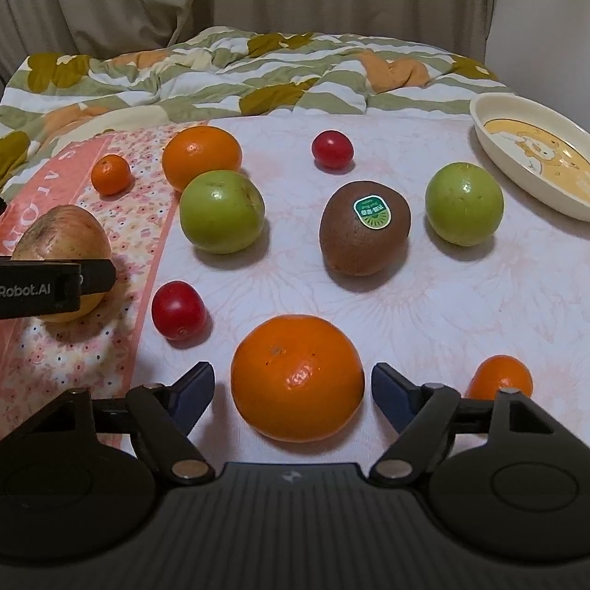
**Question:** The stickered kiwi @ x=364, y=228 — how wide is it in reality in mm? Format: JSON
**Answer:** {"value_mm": 51}

